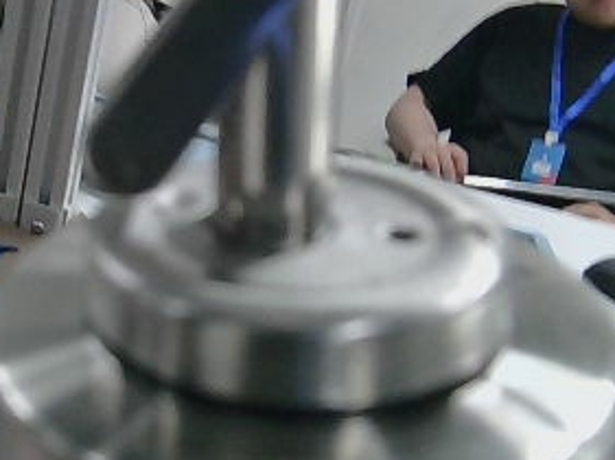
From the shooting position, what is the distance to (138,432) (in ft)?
0.448

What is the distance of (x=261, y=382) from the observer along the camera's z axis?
0.451 feet

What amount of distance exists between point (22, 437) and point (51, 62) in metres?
0.527

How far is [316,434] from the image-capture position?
13.9cm

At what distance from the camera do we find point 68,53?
63.0 cm

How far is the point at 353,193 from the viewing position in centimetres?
17.5

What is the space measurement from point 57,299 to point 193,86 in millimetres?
45

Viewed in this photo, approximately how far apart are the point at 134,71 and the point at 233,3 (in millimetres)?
16

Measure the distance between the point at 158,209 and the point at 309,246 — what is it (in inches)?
1.01

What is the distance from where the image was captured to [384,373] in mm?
140

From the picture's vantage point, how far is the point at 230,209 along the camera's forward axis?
0.500 ft

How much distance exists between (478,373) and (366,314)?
0.024 m

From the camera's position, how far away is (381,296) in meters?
0.143

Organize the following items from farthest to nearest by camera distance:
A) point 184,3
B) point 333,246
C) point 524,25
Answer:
1. point 524,25
2. point 333,246
3. point 184,3

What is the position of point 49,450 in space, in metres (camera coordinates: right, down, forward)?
(-0.035, 0.030, 0.136)

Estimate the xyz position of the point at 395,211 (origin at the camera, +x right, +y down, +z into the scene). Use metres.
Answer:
(0.014, -0.003, 0.171)

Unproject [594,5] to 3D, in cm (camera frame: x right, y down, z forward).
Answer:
(49.3, -39.1, 184.9)

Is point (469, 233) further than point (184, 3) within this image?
Yes

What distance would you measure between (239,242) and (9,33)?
1.716 feet

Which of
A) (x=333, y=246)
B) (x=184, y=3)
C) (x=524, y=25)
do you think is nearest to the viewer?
(x=184, y=3)

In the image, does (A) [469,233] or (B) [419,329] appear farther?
(A) [469,233]

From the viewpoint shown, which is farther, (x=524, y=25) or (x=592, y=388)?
(x=524, y=25)

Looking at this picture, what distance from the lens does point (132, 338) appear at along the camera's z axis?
143mm
